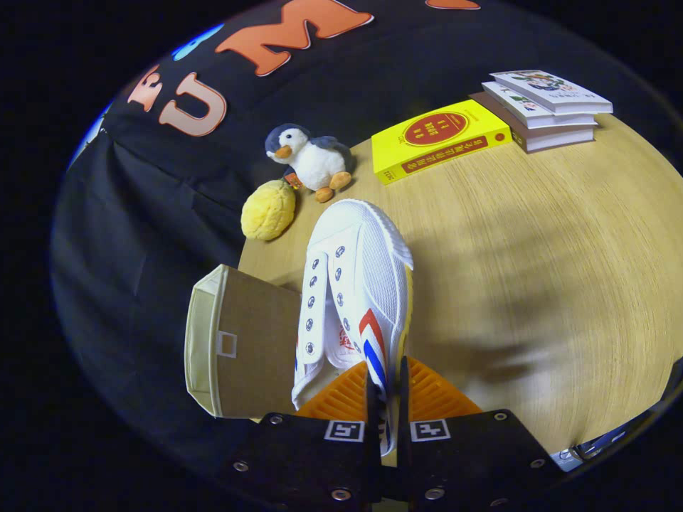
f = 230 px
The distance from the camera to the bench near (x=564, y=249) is 0.18 meters.
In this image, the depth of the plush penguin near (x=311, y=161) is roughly 0.47 meters.
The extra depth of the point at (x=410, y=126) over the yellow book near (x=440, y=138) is 0.07 meters.
